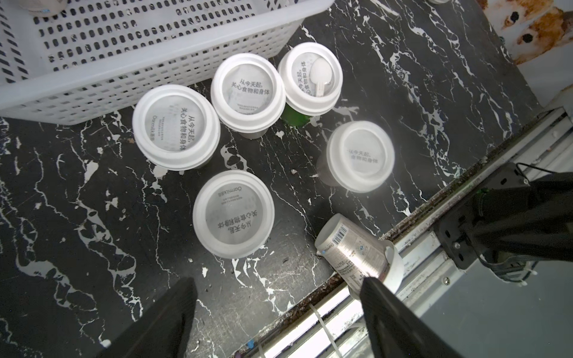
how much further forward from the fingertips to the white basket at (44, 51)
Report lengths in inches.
That'd be 7.8 inches.
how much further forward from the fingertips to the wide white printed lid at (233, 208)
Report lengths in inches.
That'd be 3.3 inches.
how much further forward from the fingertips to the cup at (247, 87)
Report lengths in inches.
That'd be 6.0 inches.
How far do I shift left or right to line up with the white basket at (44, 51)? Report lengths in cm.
It comes to 26.6 centimeters left.
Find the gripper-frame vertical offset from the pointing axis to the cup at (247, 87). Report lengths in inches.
It's 2.8 inches up in the gripper's frame.
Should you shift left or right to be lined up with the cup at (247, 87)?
Should be left.
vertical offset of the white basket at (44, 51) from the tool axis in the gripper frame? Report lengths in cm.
Shift 10.3 centimeters up.
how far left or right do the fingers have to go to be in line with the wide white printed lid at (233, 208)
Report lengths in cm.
Probably 4.1 centimeters left.
